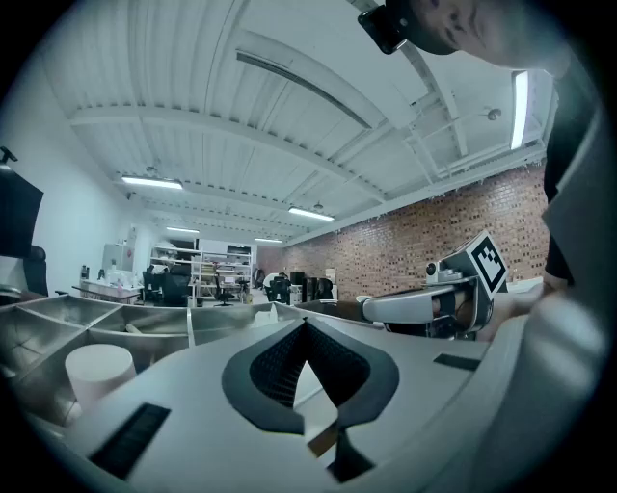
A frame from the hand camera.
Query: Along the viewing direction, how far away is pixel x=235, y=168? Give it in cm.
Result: 216.1cm
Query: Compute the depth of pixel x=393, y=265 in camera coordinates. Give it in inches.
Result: 112.5in
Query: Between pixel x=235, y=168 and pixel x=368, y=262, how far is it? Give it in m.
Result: 3.386m
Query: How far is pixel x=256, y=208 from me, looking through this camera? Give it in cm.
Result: 360.0cm
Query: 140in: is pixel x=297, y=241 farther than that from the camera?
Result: Yes
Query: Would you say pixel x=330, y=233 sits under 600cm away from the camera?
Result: Yes
